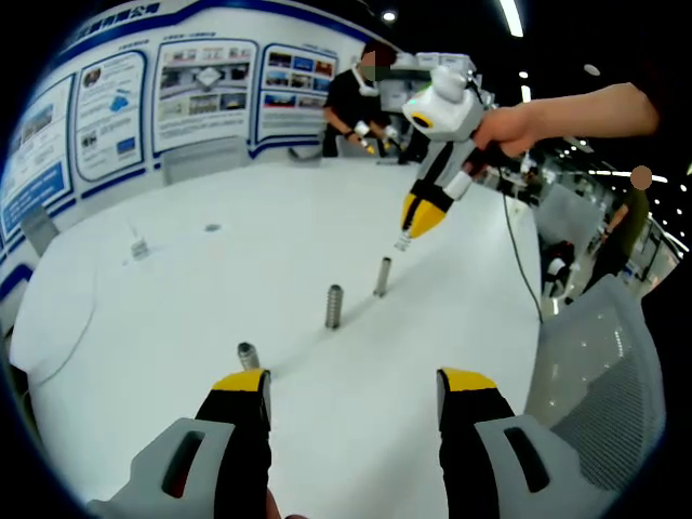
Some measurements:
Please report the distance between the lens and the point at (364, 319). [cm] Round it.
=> 27 centimetres
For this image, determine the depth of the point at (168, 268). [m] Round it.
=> 0.29 metres
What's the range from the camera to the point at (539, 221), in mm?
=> 935 millimetres
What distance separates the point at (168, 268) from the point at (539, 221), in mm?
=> 1516 millimetres
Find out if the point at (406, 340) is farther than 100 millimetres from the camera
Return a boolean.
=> true
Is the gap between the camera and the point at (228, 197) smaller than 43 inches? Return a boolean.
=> true
